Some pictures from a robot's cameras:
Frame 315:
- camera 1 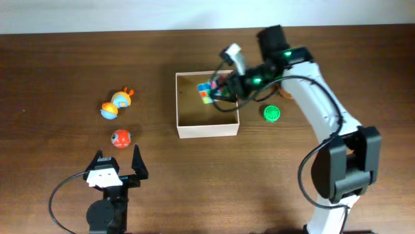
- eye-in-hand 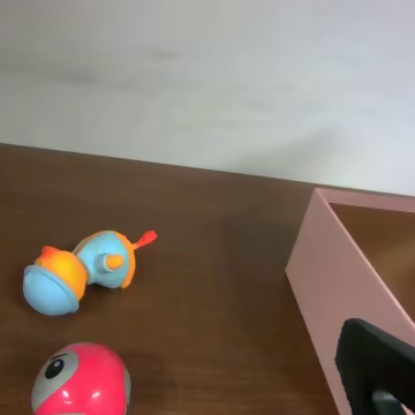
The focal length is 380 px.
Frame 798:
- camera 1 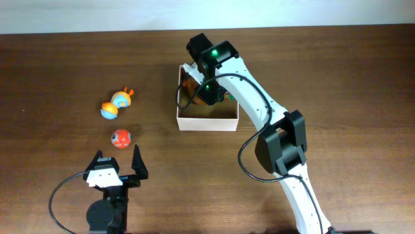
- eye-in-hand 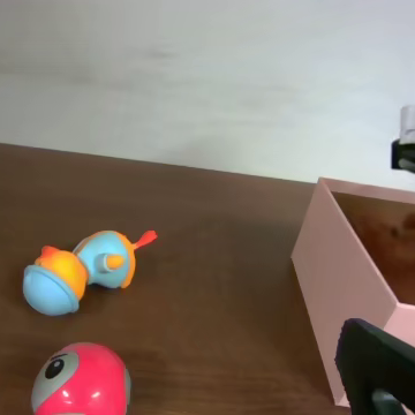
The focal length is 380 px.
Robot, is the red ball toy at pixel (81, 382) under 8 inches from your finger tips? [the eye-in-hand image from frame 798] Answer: Yes.
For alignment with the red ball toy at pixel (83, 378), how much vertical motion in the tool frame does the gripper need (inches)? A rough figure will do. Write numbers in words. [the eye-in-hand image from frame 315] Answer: Down: four inches.
